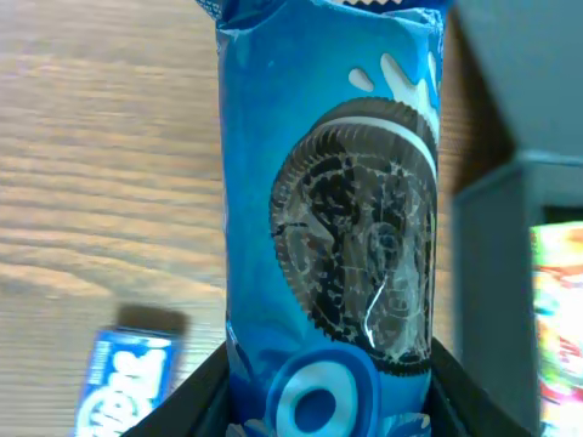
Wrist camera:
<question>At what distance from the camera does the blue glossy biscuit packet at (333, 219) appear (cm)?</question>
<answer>The depth is 6.0 cm.</answer>
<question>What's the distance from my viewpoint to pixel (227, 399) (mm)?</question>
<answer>Its depth is about 75 mm.</answer>
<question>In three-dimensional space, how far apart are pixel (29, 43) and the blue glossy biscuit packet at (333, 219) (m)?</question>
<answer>0.278 m</answer>
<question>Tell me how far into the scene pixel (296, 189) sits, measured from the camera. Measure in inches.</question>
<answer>Close to 2.4 in.</answer>
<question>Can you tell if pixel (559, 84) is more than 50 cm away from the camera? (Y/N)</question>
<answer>N</answer>
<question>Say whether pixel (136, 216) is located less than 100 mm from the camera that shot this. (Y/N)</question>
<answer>N</answer>
